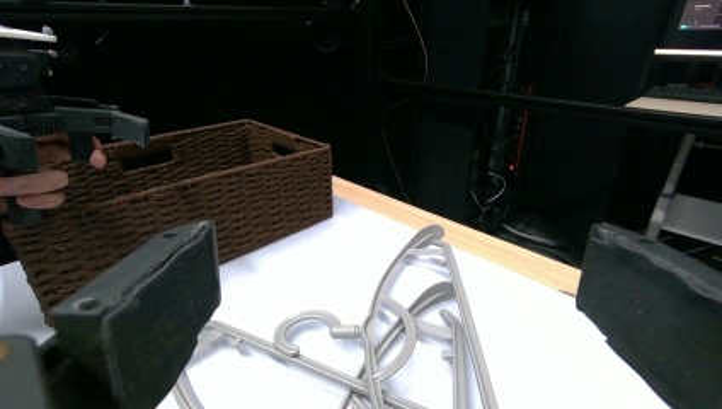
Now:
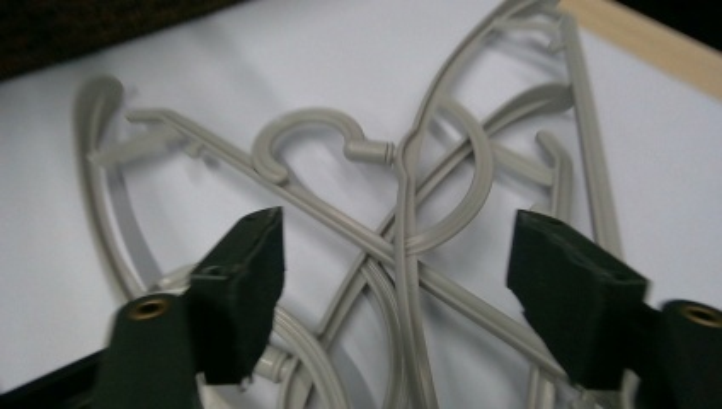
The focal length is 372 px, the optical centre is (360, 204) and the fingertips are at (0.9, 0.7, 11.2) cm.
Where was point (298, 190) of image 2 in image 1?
[305, 358]
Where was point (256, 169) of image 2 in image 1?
[277, 349]
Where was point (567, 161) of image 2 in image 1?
[458, 323]
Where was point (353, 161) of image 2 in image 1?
[335, 338]
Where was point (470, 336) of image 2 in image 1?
out of view
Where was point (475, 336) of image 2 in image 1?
out of view
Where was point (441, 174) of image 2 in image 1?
[388, 341]
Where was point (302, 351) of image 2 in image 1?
out of view
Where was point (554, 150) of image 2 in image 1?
[450, 319]
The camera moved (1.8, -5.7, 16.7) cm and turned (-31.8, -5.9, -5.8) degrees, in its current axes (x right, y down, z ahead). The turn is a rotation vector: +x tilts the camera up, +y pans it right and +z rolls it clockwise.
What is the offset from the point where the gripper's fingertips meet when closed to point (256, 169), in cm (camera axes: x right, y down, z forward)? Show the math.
Match in image 1: (277, 349)
Lens distortion: small
Corrected for the turn = (277, 349) rotated by (31.8, 5.9, 5.8) degrees = (317, 128)
Shift in x = 317 − 256 = 61 px
Pixels from centre = 317 − 360 = -43 px
Depth = (focal length × move right − pixels from centre × move ahead) / shift = (372 × 1.8 − (-43) × 16.7) / 61 = (669.6 − (-718.1)) / 61 = 1387.7 / 61 = 22.7 cm
Right of the camera = (x − centre x) × depth / focal length = (256 − 360) × 22.7 / 372 = -6.3 cm
Down from the camera = (y − centre y) × depth / focal length = (169 − 204) × 22.7 / 372 = -2.1 cm
Offset = (right, down, depth) − fingertips = (-6.3, -2.1, 22.7) − (0.9, 0.7, 11.2) = (-7.2, -2.8, 11.5) cm
Between the fingers? no
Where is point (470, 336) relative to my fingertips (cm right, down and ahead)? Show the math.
Match in image 1: out of view, so can't triangulate
Estimated depth ≈ 17.4 cm
Right of the camera = (x − centre x) × depth / focal length = (470 − 360) × 17.4 / 372 = 5.1 cm
Down from the camera = (y − centre y) × depth / focal length = (336 − 204) × 17.4 / 372 = 6.2 cm
Offset = (right, down, depth) − fingertips = (5.1, 6.2, 17.4) − (0.9, 0.7, 11.2) = (4.2, 5.5, 6.2) cm
Between the fingers? no
